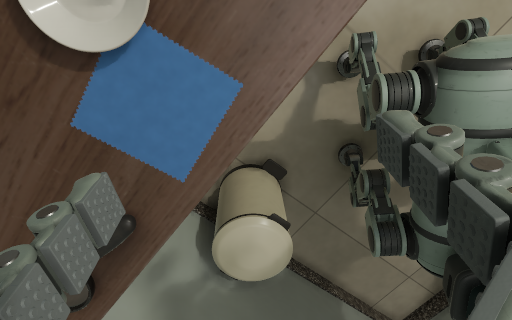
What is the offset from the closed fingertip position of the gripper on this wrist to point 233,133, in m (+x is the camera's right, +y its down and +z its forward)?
(-0.018, -0.030, 0.208)

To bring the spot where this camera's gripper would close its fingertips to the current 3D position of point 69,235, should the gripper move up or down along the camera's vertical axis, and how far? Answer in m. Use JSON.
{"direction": "down", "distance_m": 0.023}

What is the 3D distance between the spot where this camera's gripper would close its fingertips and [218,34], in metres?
0.206

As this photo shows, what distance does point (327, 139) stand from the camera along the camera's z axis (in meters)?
1.285

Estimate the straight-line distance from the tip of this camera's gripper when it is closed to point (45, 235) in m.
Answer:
0.077

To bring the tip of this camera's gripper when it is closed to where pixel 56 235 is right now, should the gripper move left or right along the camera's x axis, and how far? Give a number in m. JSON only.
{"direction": "left", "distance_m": 0.059}

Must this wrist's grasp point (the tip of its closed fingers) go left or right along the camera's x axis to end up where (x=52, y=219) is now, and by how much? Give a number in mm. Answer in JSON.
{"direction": "left", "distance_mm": 66}

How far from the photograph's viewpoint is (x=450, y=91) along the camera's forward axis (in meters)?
0.640

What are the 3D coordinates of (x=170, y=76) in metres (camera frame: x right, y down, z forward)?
(-0.083, -0.081, 0.330)

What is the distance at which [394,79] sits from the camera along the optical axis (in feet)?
2.254

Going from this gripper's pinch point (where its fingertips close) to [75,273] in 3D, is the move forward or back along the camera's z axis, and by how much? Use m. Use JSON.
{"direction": "back", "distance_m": 0.035}

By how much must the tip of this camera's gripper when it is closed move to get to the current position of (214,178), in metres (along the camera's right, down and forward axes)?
(-0.041, 0.018, 0.230)

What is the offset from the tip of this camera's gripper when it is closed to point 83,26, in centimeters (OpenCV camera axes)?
(-14.6, -11.9, 14.8)

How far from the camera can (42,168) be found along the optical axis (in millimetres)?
367

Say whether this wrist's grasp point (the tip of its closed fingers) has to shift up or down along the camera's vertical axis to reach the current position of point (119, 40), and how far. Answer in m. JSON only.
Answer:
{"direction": "up", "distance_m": 0.105}

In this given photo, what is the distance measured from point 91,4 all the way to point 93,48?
3.8cm

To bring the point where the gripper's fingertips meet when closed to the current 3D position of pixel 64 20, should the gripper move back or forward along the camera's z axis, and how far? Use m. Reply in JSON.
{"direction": "forward", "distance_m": 0.144}

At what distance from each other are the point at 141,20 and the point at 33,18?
0.089 metres

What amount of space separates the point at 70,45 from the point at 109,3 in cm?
4.9

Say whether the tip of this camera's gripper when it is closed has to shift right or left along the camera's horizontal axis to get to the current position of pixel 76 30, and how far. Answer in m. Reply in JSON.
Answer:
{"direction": "left", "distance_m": 0.151}
